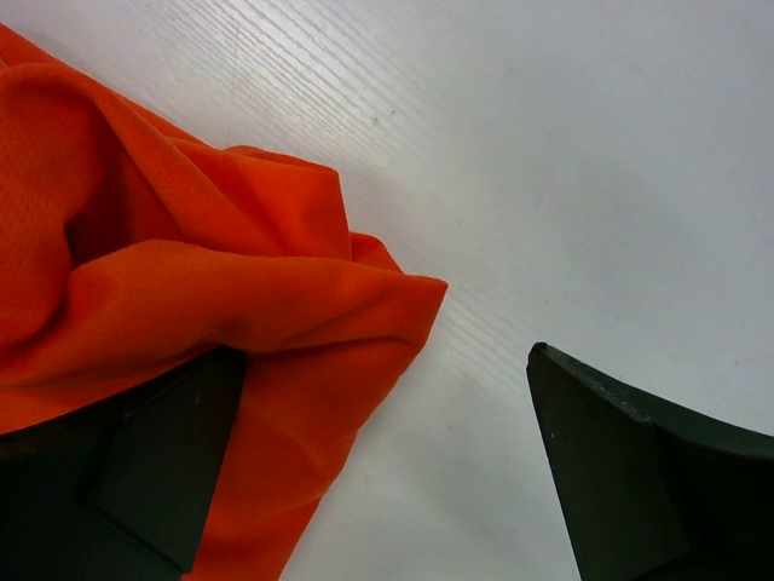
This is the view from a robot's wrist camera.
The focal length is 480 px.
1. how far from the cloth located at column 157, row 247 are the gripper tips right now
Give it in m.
That's about 0.073 meters.
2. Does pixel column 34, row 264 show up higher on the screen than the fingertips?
Yes.
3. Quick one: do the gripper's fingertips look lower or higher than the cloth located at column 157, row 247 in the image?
The gripper's fingertips are lower in the image.
